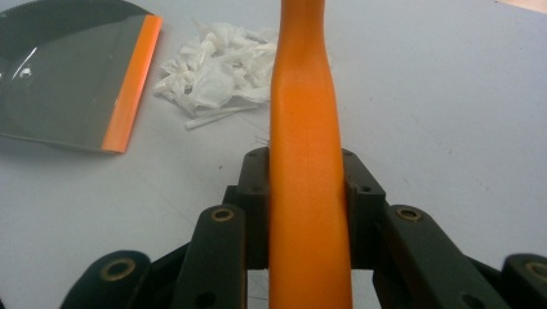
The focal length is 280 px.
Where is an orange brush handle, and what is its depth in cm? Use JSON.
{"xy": [310, 267], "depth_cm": 7.3}
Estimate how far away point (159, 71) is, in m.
0.278
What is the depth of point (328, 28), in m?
0.302
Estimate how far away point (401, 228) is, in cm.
6.6
